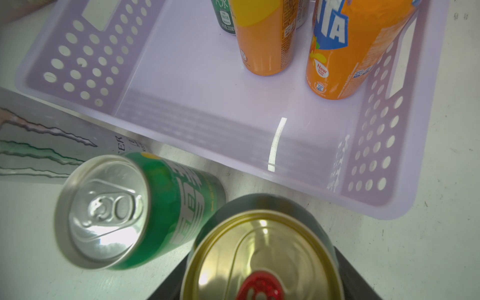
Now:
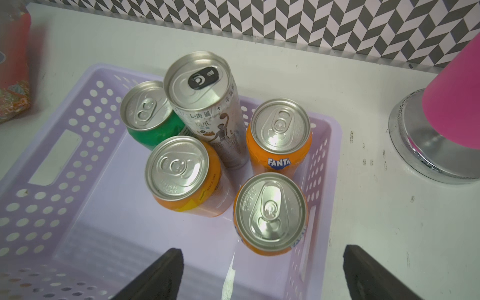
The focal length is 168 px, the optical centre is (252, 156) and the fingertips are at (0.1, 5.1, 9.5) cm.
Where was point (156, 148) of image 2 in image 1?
out of view
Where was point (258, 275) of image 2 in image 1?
[313, 125]
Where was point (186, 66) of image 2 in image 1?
out of view
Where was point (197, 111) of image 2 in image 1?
out of view
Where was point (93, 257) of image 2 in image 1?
[148, 119]
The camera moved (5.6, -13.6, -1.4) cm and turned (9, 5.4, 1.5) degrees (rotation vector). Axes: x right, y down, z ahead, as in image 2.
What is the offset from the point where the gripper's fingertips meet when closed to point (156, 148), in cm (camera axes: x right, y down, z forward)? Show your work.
Match in image 1: out of view, so can't triangulate
Estimated depth ≈ 14.7 cm
Right of the camera = (x - centre x) · depth / focal length = (156 - 252) · 14.7 / 168 = -8.4 cm
Down from the camera = (y - centre y) · depth / focal length = (148 - 156) · 14.7 / 168 = -0.7 cm
Offset = (right, down, depth) - fingertips = (-8.4, -0.7, 14.7) - (0.1, 5.1, 9.5) = (-8.5, -5.8, 5.2) cm
Between the fingers? no
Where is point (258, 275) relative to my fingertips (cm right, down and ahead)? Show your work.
Match in image 1: (313, 125)
Lens distortion: small, but non-square pixels can throw off triangulation
Estimated depth ≈ 21.4 cm
Right of the camera ≈ 0.7 cm
Down from the camera ≈ 14.1 cm
Offset = (right, down, depth) - fingertips = (0.7, 14.1, 21.4) - (0.1, 5.1, 9.5) = (0.6, 9.0, 11.9) cm
Between the fingers? no
